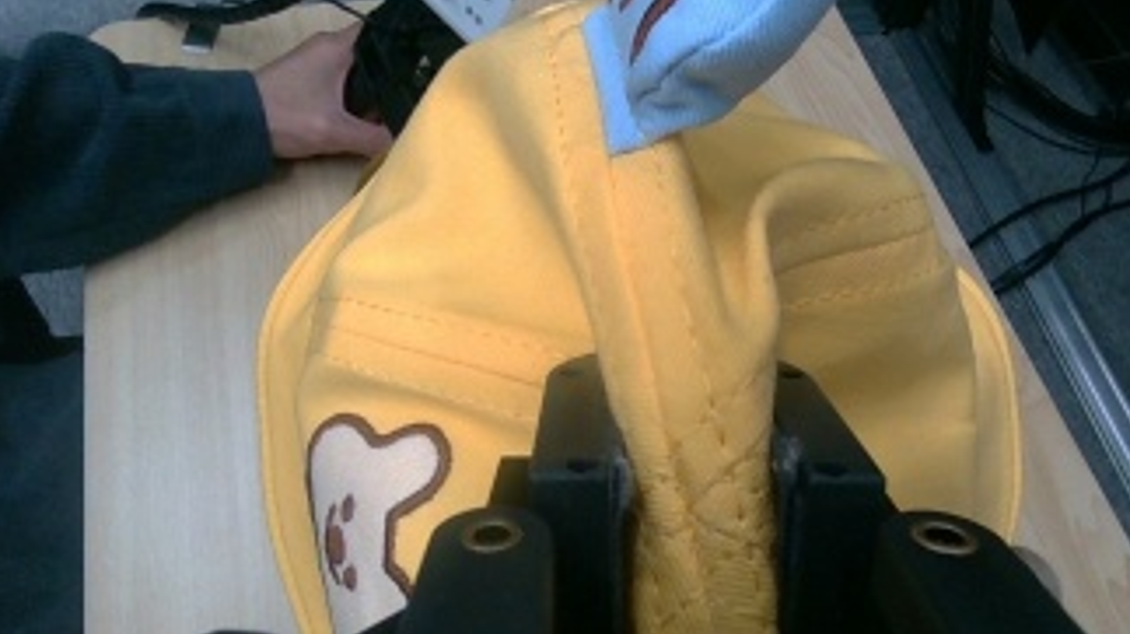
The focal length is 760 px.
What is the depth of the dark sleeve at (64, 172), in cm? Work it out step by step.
True span ≈ 12.9 cm
Opposite edges: (64, 36), (64, 264)
Span in pixels = 264 - 36 = 228 px
Depth = focal length * true span / span in pixels = 760 * 12.9 / 228 = 43.0 cm
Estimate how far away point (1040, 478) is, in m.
0.49
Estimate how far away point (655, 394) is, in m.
0.09
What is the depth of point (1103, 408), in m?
1.21
